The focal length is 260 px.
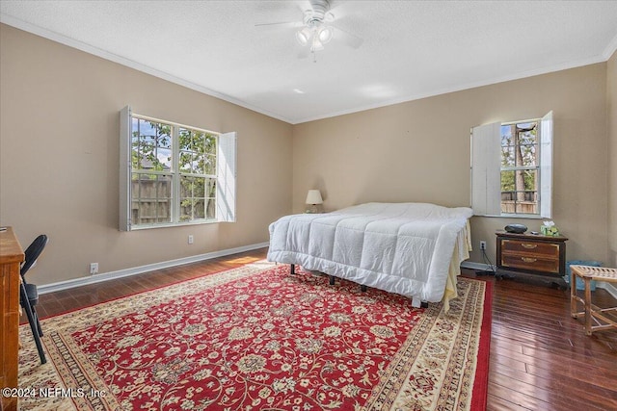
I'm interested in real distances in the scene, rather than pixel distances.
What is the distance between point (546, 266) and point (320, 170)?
149 inches

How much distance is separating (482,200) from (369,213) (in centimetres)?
155

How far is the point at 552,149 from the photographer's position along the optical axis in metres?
3.19

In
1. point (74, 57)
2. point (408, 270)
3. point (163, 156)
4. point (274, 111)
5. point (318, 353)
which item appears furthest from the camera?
point (274, 111)

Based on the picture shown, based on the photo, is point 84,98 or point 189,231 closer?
point 84,98

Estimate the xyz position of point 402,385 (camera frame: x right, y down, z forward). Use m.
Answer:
(0.51, 0.98, 1.41)

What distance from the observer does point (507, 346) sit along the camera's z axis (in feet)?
5.89

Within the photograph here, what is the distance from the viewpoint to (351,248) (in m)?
2.71

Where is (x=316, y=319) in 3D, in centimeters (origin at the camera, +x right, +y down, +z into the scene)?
(7, 95, 217)

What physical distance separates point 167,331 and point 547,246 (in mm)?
3966

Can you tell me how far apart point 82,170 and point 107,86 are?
107 centimetres

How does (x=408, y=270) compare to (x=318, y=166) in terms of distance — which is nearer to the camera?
(x=408, y=270)

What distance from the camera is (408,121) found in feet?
14.3

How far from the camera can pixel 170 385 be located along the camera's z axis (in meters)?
1.40

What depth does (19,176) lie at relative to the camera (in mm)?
2562

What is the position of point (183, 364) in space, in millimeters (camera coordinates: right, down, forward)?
(-762, 971, 1582)

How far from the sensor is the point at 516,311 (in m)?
2.37

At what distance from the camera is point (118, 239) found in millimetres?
3234

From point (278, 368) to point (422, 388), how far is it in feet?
2.66

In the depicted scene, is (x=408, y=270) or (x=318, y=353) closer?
(x=318, y=353)

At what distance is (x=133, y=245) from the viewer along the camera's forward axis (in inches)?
133

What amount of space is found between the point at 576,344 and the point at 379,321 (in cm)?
133

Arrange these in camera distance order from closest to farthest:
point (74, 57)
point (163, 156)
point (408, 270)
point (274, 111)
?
point (408, 270) → point (74, 57) → point (163, 156) → point (274, 111)
